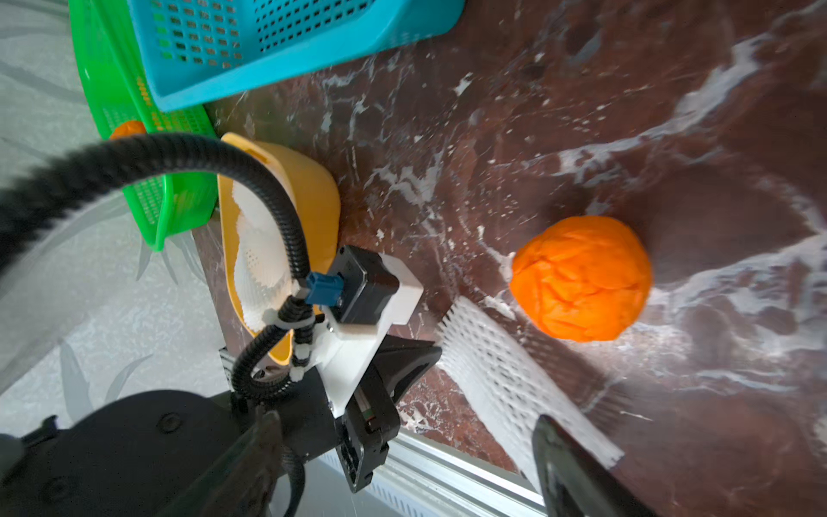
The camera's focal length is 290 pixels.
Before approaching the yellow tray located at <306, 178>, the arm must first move 9.5 cm left and 2.9 cm up.
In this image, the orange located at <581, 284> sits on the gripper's right.
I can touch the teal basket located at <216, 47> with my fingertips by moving 21.3 cm left, 14.1 cm up and 32.5 cm forward.
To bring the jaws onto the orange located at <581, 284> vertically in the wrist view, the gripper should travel 1.5 cm up.
